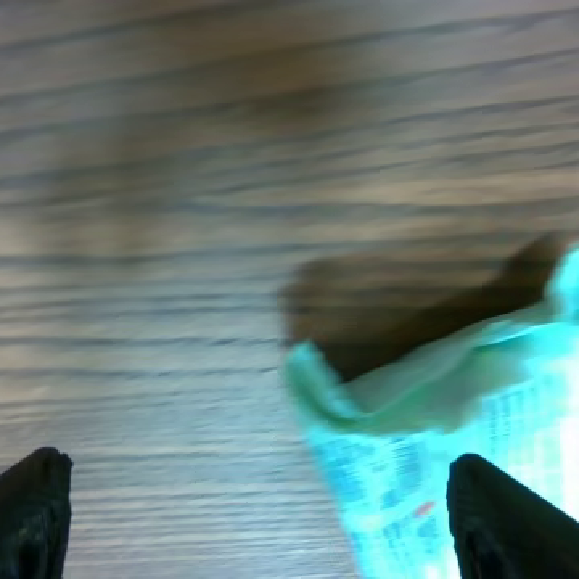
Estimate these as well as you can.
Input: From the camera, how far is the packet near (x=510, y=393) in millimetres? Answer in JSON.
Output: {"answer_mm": 109}
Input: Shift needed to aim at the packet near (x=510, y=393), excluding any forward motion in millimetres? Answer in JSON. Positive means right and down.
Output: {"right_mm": 50, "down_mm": -6}
